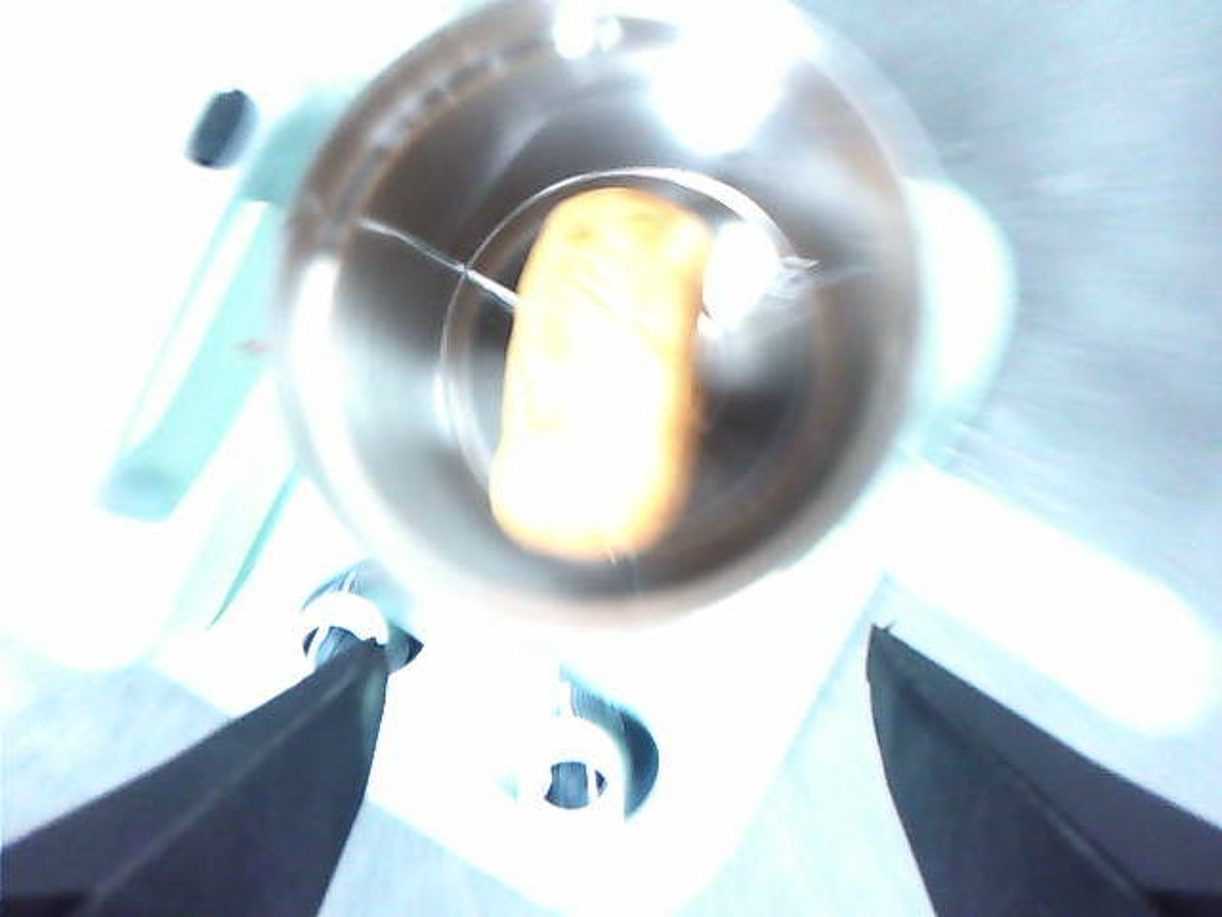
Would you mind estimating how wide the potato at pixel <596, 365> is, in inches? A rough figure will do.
2 inches.
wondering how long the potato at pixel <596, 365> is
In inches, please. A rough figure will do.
4 inches.
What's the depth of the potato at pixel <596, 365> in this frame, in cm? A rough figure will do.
20 centimetres.
